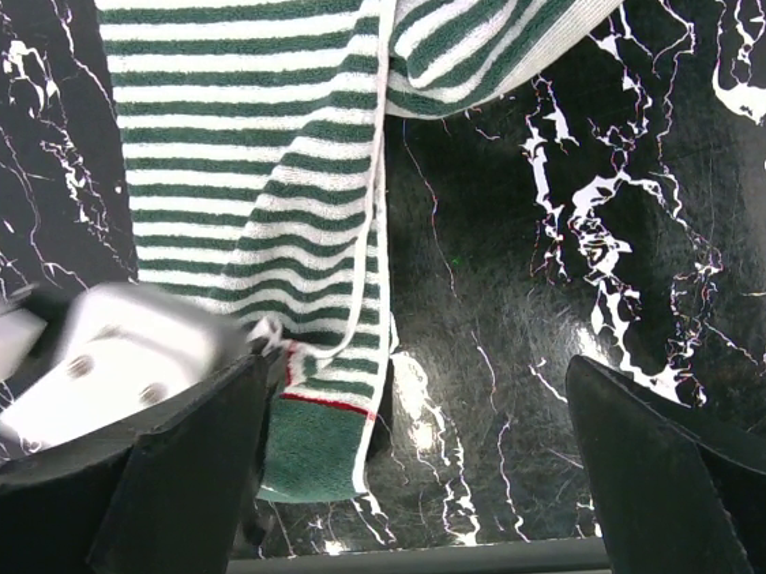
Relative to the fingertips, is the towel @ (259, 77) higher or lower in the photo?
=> Higher.
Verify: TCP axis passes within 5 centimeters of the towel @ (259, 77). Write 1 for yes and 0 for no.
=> 0
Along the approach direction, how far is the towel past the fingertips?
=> 20 centimeters.
